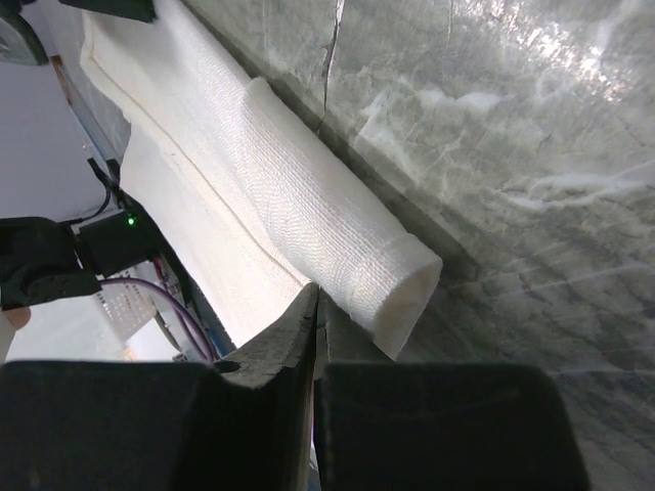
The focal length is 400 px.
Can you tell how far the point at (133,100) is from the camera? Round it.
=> roughly 24 centimeters
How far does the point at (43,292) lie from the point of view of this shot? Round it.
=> roughly 38 centimeters
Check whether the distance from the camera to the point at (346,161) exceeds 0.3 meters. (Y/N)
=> N
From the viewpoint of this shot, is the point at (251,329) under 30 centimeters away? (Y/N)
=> Y
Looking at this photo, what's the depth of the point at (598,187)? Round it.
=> roughly 6 centimeters
